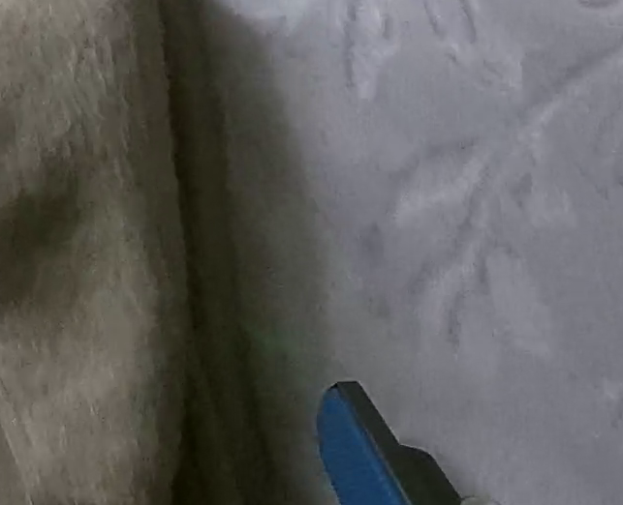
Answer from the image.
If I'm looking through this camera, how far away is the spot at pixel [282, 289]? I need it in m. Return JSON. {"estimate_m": 0.150}
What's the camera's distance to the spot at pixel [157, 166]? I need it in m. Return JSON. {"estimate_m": 0.145}
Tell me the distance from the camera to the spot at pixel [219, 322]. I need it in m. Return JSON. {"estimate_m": 0.153}
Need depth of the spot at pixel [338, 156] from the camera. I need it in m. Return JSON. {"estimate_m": 0.147}
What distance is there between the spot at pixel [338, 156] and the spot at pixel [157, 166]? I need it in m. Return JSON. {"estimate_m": 0.045}
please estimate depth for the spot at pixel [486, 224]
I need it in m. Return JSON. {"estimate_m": 0.133}
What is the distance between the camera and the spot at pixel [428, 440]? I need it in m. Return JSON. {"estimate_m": 0.135}
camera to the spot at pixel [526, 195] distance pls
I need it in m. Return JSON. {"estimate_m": 0.130}
